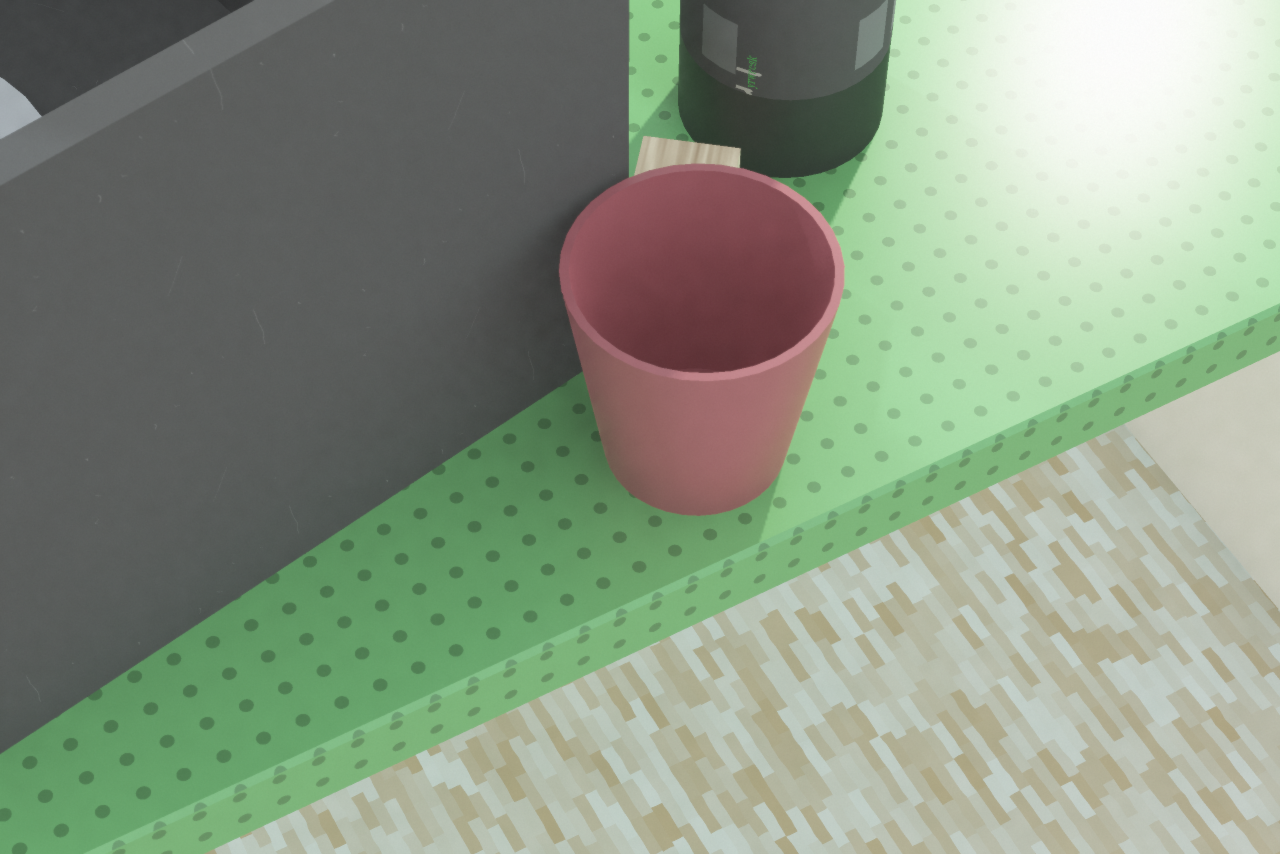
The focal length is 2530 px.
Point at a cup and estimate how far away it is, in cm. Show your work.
Location: (699, 309)
Edge pixels: (625, 488), (739, 168)
Apparent size = sqrt((739 - 625)**2 + (488 - 168)**2) = 340 px
True size ~ 11.1 cm
Depth = focal length * true size / apparent size = 2530 * 11.1 / 340 = 82.6 cm
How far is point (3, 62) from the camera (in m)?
0.94
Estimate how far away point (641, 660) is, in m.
1.67
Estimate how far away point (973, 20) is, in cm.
96.4
